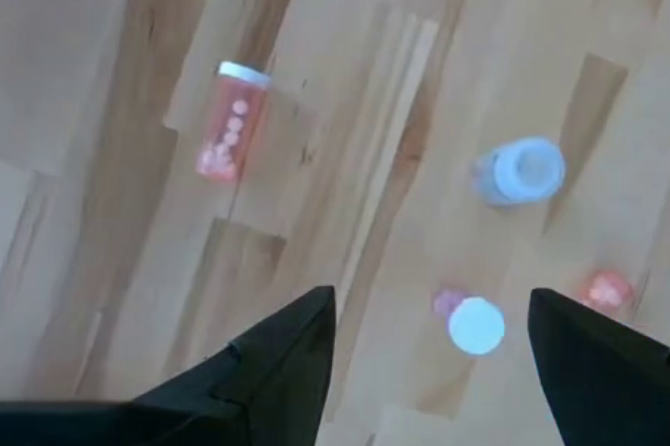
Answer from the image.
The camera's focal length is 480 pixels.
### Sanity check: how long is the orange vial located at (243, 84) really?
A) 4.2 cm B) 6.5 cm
B)

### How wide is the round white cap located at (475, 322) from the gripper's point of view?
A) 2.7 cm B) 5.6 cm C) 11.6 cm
A)

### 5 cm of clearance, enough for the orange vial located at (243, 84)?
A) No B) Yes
B)

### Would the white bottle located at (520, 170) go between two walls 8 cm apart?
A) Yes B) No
A)

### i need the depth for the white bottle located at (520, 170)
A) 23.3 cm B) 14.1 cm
A)

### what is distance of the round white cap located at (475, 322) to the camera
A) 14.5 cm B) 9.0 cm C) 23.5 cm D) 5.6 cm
C)

